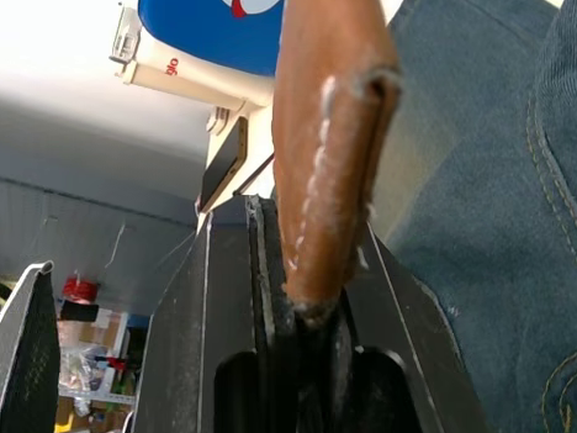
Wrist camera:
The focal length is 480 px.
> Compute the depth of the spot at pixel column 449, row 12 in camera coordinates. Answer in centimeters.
28.6 cm
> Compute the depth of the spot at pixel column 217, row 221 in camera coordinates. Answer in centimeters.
7.7 cm
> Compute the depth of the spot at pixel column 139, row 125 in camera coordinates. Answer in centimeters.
93.0 cm
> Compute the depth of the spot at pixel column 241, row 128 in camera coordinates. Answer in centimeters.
71.6 cm
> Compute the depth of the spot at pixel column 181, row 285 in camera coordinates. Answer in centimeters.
6.6 cm
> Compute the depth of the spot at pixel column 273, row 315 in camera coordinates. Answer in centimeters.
6.2 cm
